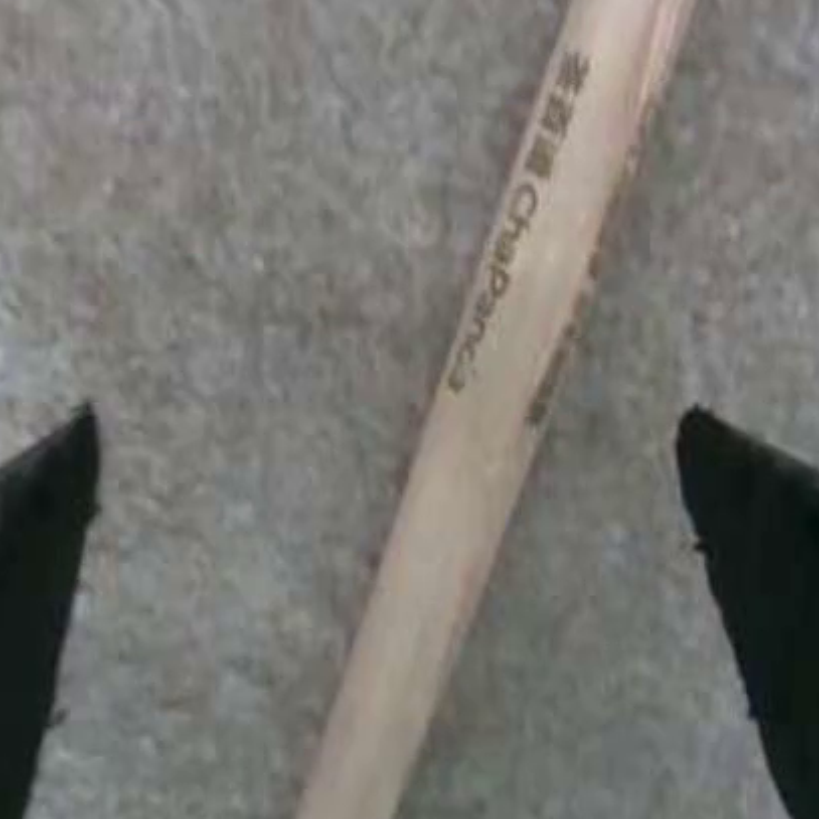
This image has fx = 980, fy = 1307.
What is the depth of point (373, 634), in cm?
14.5
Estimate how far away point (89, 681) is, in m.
0.16
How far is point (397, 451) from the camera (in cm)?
14.8
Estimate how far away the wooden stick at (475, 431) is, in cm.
13.2
